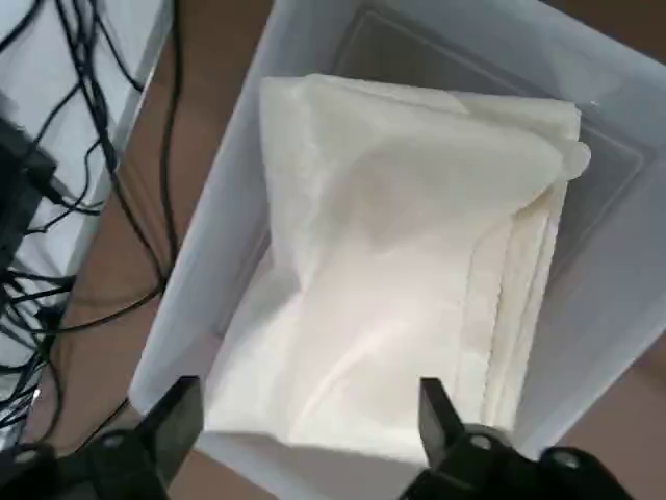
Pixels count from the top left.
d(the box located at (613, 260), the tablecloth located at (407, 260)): 14.3 cm
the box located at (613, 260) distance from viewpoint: 24.7 cm
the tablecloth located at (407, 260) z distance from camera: 20.3 cm
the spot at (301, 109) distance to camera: 18.4 cm
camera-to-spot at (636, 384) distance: 30.9 cm
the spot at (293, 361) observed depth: 21.8 cm
